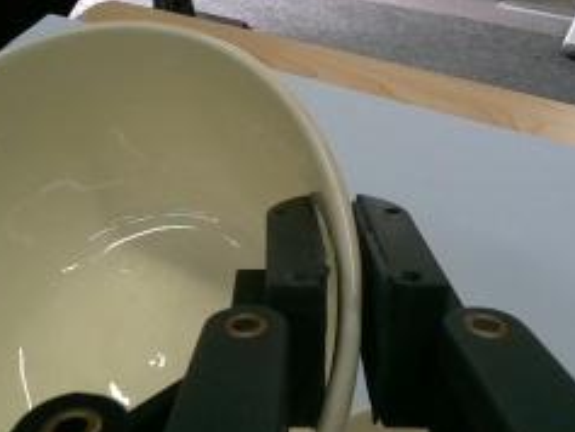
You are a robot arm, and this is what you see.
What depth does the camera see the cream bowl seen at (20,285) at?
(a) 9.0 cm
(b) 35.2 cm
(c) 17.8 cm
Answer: (c)
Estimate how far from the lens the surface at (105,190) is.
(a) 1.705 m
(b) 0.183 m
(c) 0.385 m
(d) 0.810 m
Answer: (b)
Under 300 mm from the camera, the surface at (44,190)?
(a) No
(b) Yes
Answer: (b)
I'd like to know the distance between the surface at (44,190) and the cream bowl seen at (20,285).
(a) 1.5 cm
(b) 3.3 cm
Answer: (b)
